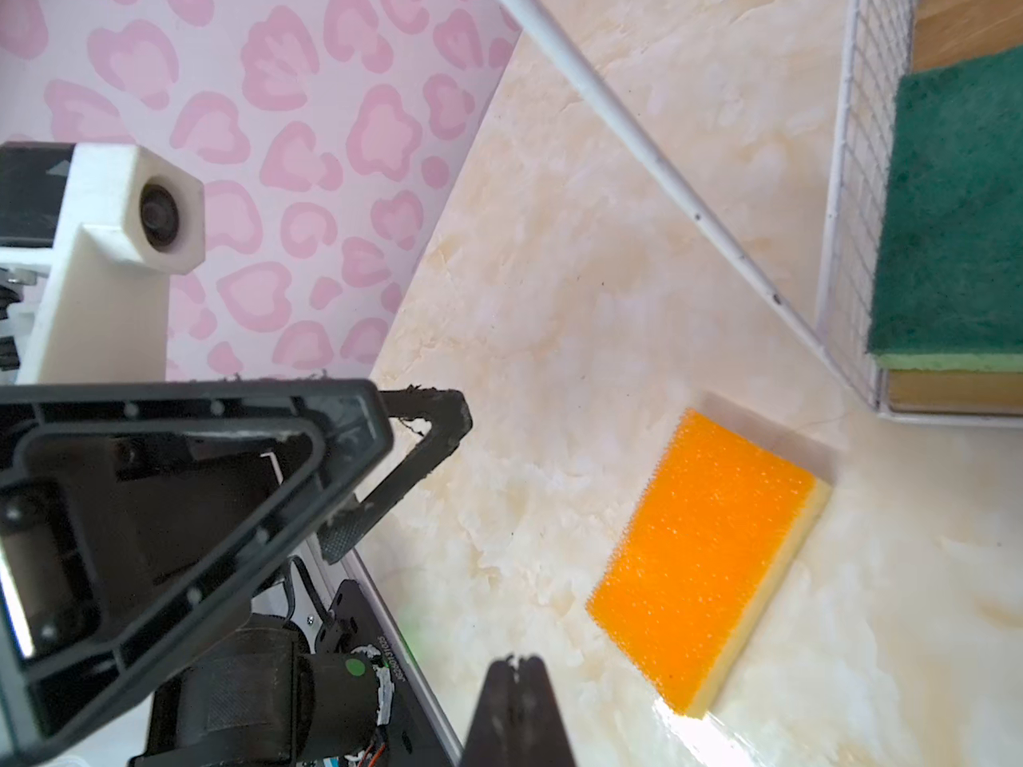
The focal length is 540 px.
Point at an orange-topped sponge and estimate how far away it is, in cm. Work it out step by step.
Position in the image: (727, 511)
Edges: (641, 670), (760, 448)
Span in pixels = √((760 − 641)² + (670 − 448)²) = 252 px
True span ≈ 11.2 cm
Distance = focal length × true span / span in pixels = 540 × 11.2 / 252 = 24.0 cm
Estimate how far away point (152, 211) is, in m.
0.167
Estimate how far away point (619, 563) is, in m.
0.276
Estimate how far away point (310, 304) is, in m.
0.604
